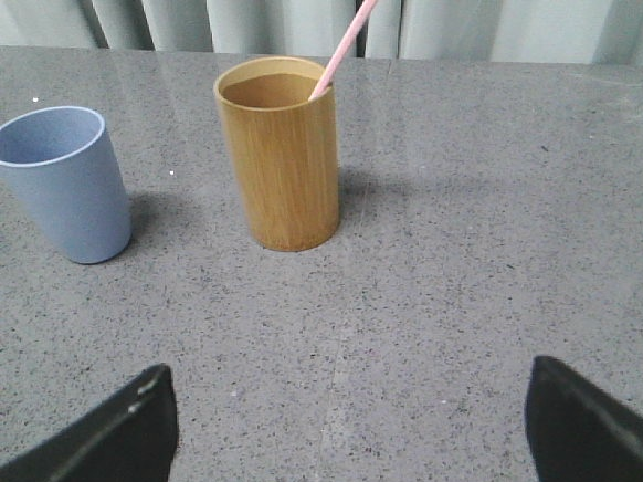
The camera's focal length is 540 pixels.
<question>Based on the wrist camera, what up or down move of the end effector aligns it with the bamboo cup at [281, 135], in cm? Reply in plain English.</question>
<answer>To bring the jaws onto the bamboo cup at [281, 135] vertically in the wrist view, the gripper should travel 1.7 centimeters up.</answer>
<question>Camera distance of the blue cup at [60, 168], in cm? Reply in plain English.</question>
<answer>The depth of the blue cup at [60, 168] is 36.0 centimeters.</answer>
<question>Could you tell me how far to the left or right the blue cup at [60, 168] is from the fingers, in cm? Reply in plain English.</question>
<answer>In the left-right direction, the blue cup at [60, 168] is displaced from the claw by 19.5 centimeters left.</answer>
